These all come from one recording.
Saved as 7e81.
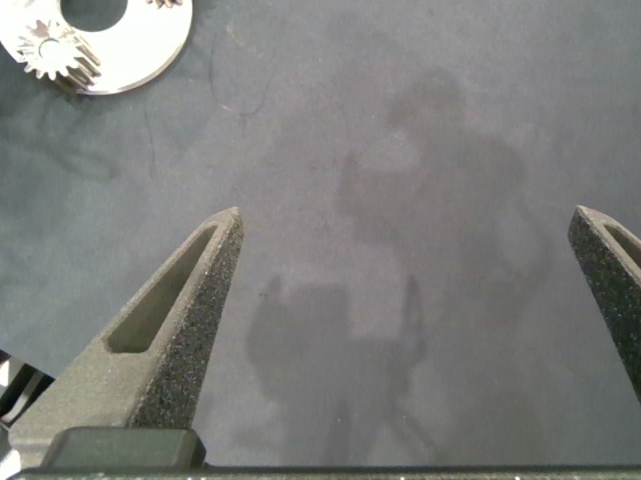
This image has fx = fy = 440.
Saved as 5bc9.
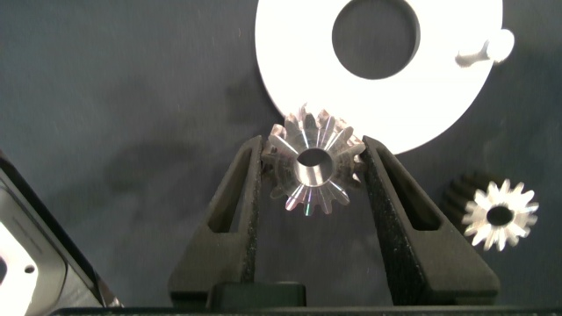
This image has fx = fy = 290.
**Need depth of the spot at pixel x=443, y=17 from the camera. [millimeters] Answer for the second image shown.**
155

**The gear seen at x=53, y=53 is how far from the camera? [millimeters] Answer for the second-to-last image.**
305

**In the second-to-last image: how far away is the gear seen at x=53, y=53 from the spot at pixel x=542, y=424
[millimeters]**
441

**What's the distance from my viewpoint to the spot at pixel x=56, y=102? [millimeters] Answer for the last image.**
183

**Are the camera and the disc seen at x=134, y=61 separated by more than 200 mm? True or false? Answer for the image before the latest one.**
True.

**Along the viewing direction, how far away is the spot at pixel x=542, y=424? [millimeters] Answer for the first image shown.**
323

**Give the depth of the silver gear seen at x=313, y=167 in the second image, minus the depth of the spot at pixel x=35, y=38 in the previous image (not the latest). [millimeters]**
-190

